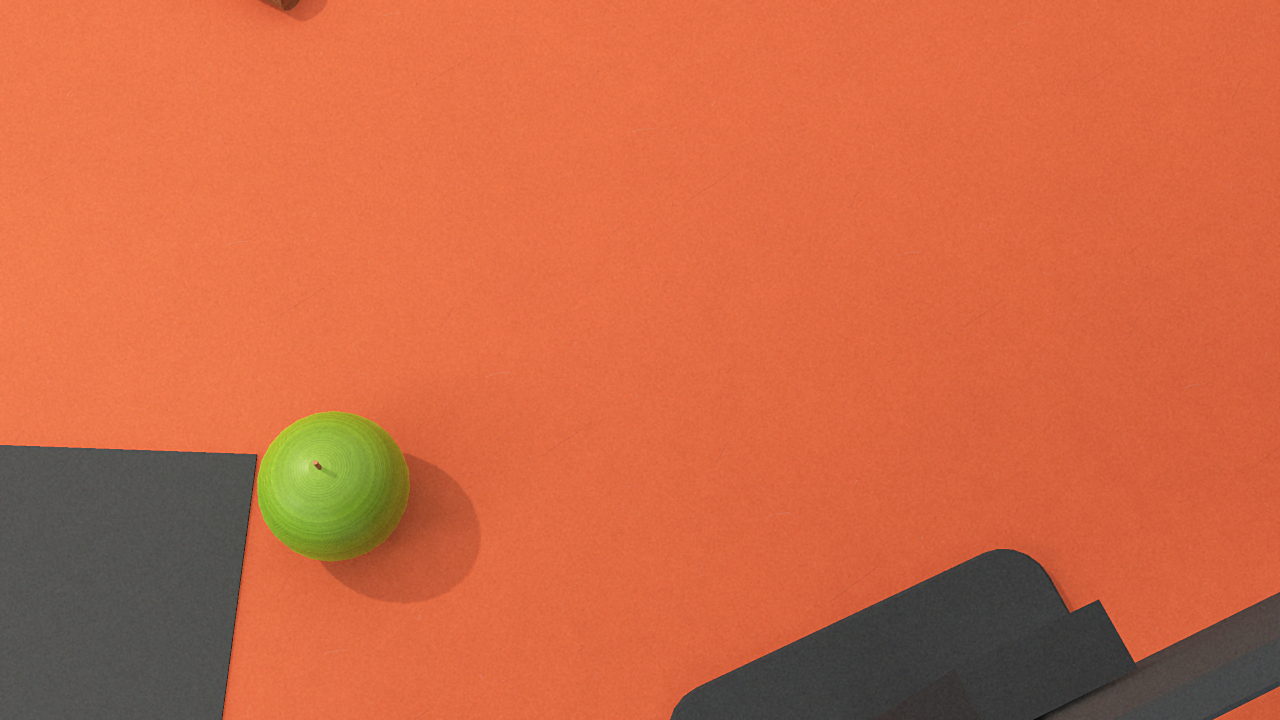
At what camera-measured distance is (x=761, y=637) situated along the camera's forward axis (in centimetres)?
74.8

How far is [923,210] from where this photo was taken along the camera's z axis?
83.2cm

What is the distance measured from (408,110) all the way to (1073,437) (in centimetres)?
43.1

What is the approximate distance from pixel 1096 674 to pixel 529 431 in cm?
38.9

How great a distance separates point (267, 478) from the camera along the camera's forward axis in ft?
2.343

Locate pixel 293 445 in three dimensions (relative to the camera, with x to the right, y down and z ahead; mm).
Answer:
(-174, 43, 714)

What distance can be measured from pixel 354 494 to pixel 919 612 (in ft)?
0.976

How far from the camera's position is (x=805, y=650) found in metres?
0.736

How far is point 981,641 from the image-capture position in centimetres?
73.8

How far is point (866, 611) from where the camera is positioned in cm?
74.3

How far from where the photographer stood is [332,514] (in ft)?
2.308

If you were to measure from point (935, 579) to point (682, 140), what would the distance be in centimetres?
29.6

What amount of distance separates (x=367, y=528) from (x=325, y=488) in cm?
3.0

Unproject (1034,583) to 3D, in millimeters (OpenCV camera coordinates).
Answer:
(208, 118, 748)

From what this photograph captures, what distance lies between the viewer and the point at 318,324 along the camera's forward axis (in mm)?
808

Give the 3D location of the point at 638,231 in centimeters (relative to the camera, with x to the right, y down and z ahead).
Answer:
(-0.1, -7.5, 82.7)

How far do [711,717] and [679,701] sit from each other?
0.018m

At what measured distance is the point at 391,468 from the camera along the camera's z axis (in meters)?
0.722

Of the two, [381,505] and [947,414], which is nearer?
[381,505]

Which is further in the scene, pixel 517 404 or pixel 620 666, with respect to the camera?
pixel 517 404
